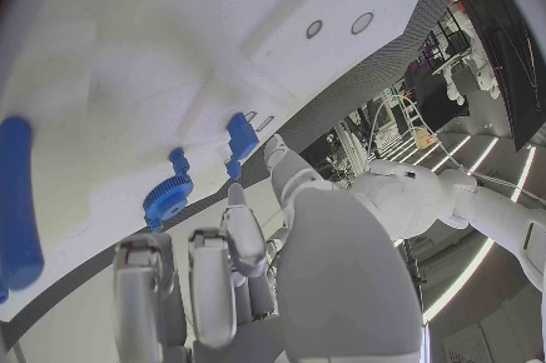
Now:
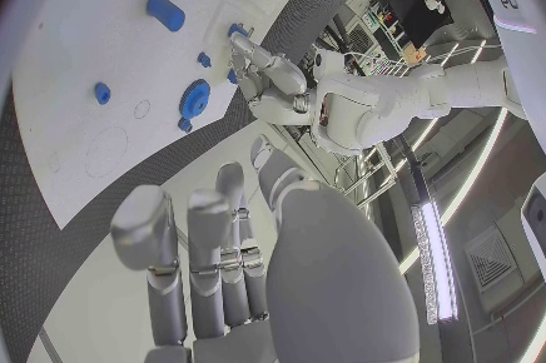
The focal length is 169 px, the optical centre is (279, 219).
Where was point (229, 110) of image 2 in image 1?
[226, 183]
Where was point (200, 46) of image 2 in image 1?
[178, 139]
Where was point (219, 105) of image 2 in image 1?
[212, 185]
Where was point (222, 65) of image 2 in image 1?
[217, 154]
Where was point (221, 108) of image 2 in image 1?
[213, 186]
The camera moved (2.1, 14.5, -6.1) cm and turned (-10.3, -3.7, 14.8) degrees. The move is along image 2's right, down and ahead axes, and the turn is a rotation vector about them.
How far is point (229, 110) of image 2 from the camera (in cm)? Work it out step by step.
In image 1: (226, 183)
Lens distortion: too large to triangulate
Estimated depth ≈ 43.0 cm
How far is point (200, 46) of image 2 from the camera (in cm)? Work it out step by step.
In image 1: (178, 139)
Lens distortion: too large to triangulate
Estimated depth ≈ 17.3 cm
